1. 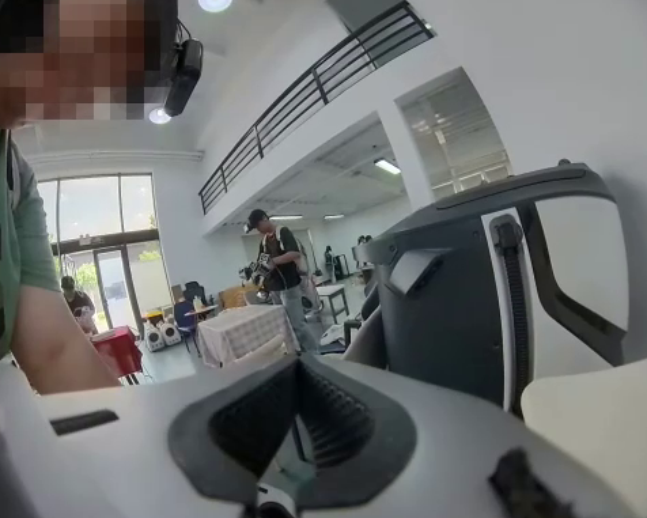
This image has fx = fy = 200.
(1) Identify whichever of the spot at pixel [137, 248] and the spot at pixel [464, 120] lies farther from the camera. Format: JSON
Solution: {"value": "spot at pixel [137, 248]"}
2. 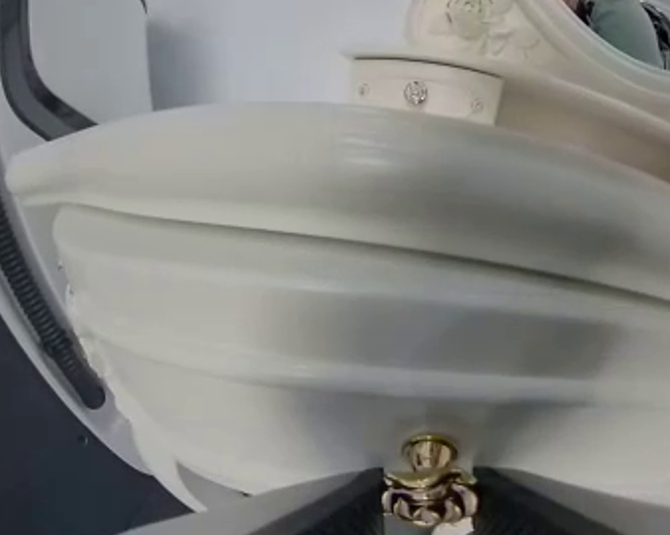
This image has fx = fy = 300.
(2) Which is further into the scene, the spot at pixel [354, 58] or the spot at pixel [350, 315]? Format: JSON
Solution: {"value": "spot at pixel [354, 58]"}
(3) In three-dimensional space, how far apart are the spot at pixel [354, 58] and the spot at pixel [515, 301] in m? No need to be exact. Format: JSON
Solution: {"value_m": 0.4}
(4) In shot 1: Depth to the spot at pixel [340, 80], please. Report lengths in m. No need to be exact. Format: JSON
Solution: {"value_m": 2.2}
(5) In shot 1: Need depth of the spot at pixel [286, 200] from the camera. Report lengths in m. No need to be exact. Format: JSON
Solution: {"value_m": 4.8}
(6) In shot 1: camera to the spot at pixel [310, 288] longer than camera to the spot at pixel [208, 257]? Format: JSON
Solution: {"value": false}
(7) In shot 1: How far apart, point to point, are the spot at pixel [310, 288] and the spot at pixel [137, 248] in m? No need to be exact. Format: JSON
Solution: {"value_m": 4.7}
